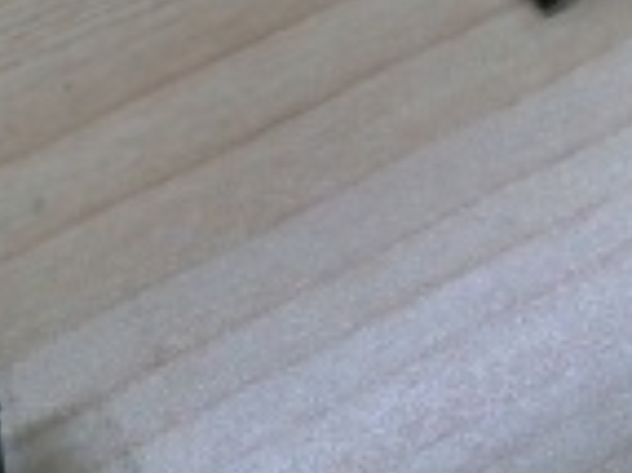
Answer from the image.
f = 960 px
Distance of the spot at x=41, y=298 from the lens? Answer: The distance from the camera to the spot at x=41, y=298 is 4.3 in.
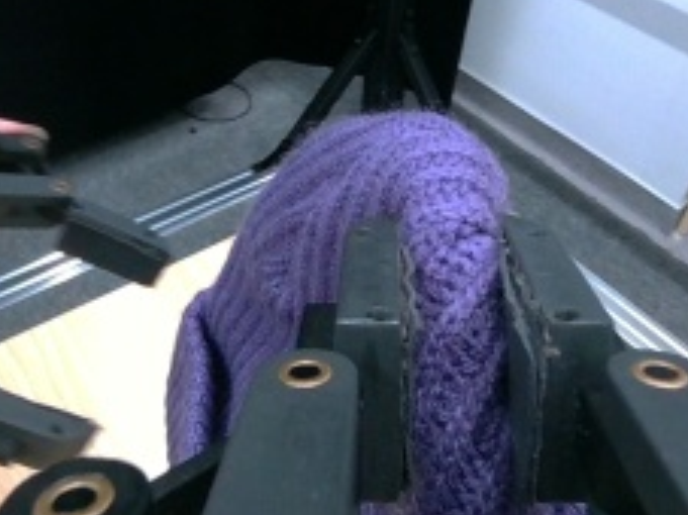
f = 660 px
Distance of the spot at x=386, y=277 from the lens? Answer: The distance from the camera to the spot at x=386, y=277 is 3.4 in.
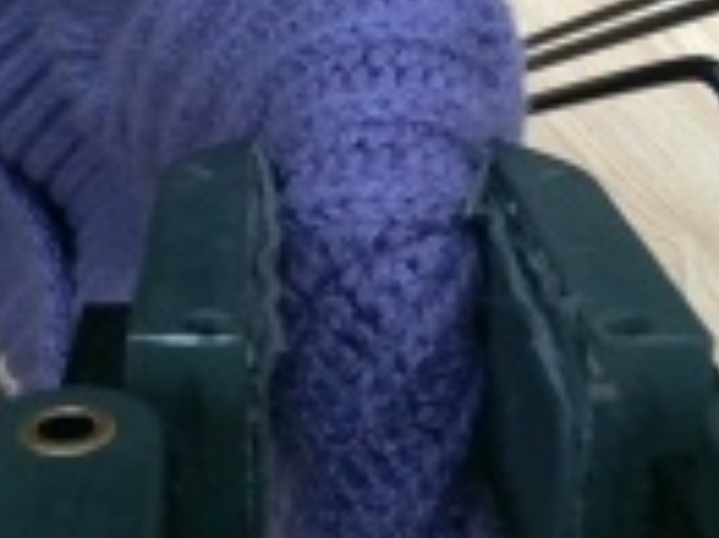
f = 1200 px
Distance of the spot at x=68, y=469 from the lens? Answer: The distance from the camera to the spot at x=68, y=469 is 2.6 in.
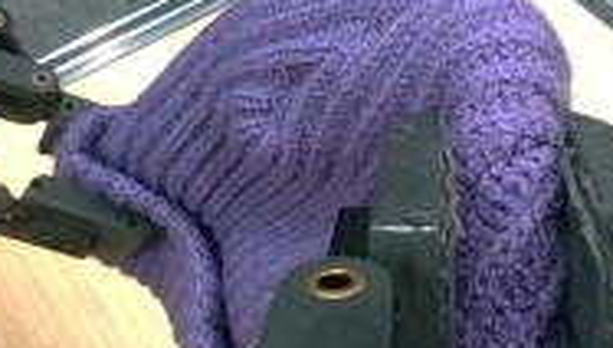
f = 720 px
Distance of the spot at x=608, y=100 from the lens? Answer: The distance from the camera to the spot at x=608, y=100 is 17.3 in.
